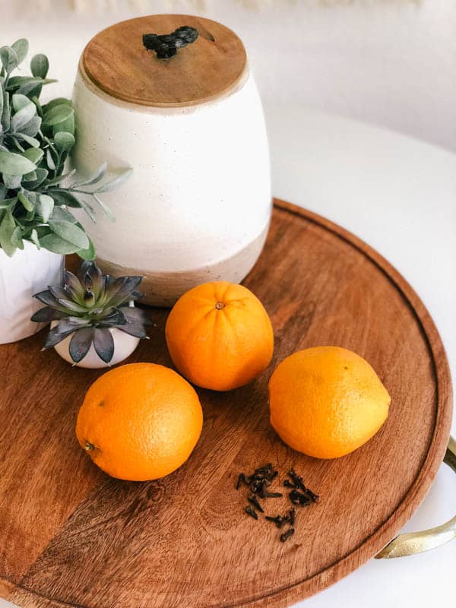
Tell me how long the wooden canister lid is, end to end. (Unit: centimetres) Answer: 11.3
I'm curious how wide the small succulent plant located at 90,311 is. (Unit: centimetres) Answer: 7.3
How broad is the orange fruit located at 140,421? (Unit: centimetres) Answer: 7.4
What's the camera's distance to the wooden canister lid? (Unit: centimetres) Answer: 77.5
